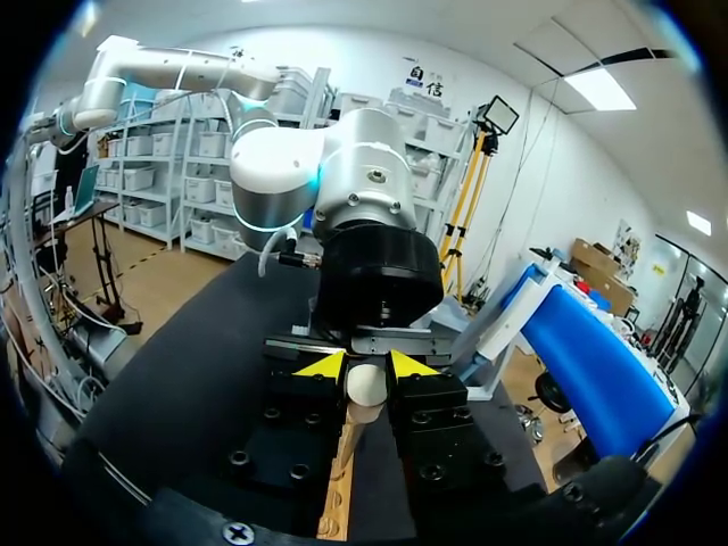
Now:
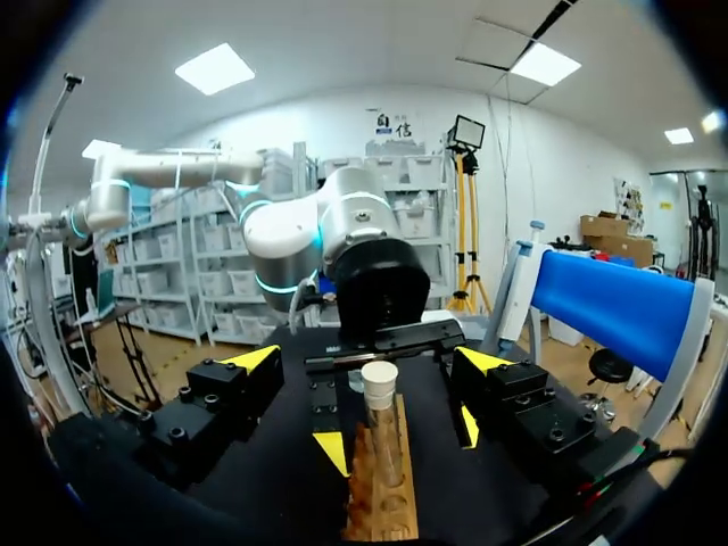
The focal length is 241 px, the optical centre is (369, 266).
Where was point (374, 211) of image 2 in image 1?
[392, 172]
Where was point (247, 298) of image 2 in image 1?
[227, 210]
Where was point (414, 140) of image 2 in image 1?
[442, 102]
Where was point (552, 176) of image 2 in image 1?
[564, 189]
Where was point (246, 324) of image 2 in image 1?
[219, 236]
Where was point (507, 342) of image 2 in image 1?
[483, 359]
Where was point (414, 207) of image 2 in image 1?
[421, 166]
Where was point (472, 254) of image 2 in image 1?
[461, 229]
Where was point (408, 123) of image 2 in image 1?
[442, 84]
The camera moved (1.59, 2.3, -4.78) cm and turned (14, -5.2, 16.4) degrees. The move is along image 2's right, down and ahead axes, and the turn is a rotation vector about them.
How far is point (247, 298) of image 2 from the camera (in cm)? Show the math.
Same point in image 1: (227, 210)
Lens distortion: too large to triangulate
Depth by eye ~ 193.2 cm
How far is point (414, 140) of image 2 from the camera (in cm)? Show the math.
Same point in image 1: (442, 102)
Lens distortion: too large to triangulate
Depth by eye ~ 218.1 cm
